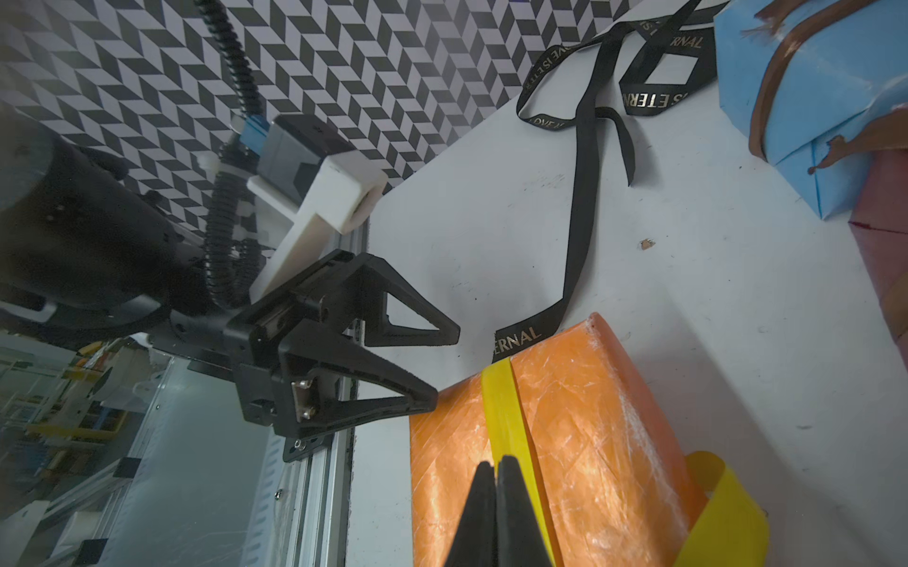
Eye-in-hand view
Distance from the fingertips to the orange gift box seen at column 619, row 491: 6.7cm.
